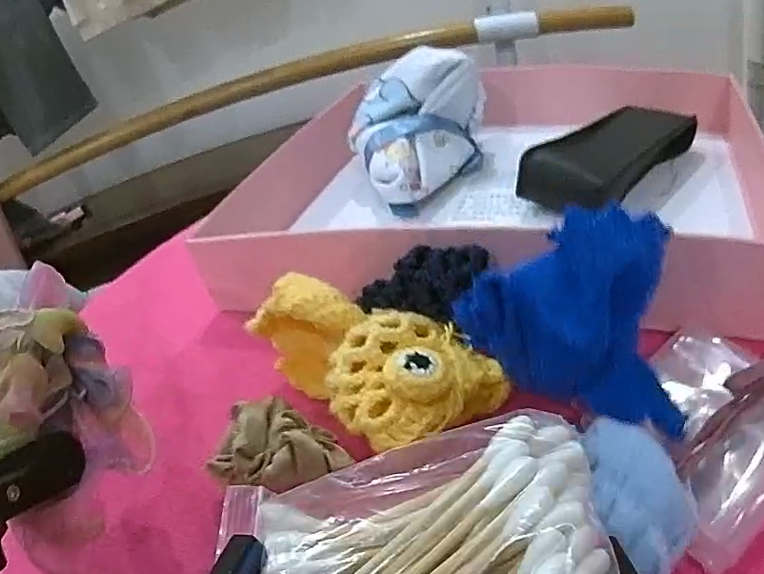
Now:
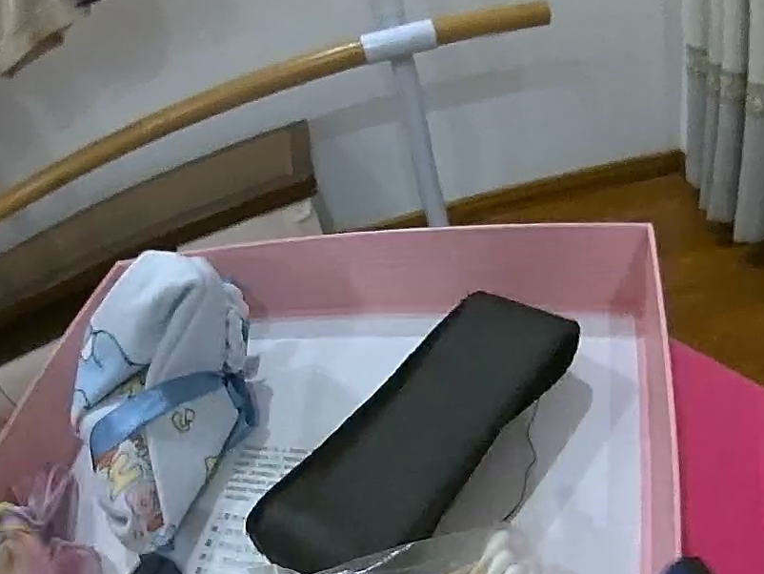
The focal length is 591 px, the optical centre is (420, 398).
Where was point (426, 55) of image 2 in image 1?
[525, 43]
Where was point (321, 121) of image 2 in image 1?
hidden
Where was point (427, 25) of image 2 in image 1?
[530, 15]
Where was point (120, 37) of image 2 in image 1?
[247, 2]
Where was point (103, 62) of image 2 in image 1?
[228, 23]
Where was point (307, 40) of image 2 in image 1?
[415, 25]
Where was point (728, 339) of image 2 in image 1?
out of view
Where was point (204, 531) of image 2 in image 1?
[452, 206]
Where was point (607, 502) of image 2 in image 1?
[719, 193]
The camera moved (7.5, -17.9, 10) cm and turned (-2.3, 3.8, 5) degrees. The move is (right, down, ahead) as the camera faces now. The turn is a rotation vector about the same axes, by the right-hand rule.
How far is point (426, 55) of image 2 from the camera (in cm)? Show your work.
In image 1: (525, 43)
Lens distortion: too large to triangulate
Estimated depth ≈ 121.8 cm
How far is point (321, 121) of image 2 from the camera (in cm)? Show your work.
In image 1: hidden, so can't triangulate
Estimated depth ≈ 126.7 cm
